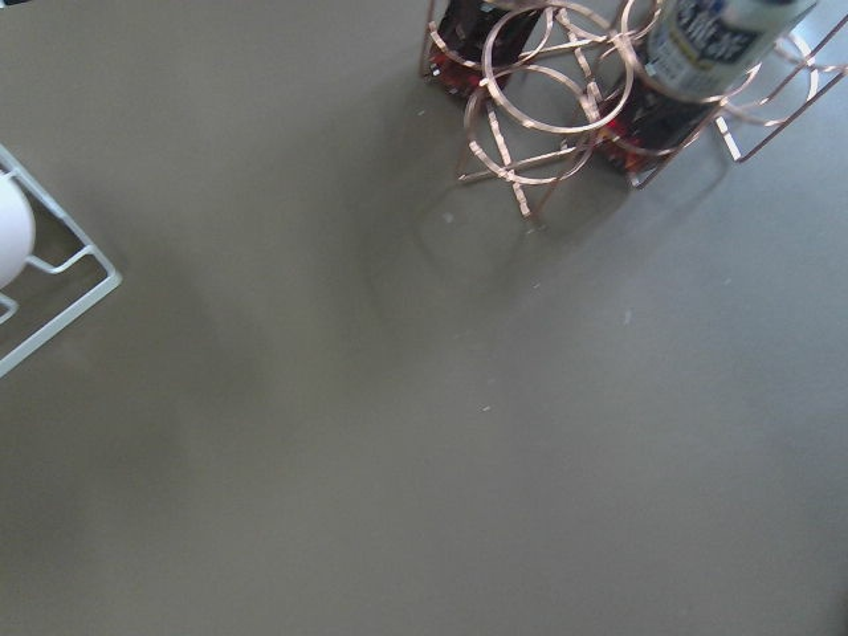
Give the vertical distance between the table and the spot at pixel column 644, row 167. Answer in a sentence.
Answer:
It's 1.5 cm up.
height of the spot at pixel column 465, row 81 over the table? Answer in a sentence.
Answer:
Its height is 1.9 cm.
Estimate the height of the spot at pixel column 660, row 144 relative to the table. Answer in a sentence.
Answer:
It's 4.8 cm up.
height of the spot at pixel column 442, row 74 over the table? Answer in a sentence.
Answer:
It's 1.7 cm up.
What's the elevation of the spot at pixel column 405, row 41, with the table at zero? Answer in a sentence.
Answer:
Its height is 0.0 cm.
